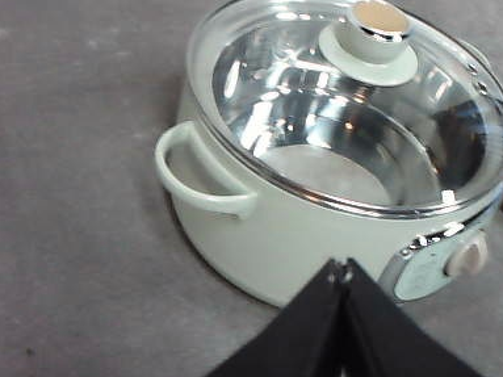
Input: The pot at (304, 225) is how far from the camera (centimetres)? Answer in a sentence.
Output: The camera is 34.9 cm from the pot.
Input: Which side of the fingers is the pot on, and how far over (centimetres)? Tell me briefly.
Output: 2.1 cm left, more or less.
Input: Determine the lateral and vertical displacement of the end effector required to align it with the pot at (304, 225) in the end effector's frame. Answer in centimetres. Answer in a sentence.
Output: The gripper should go 2.1 cm left and 8.7 cm down.
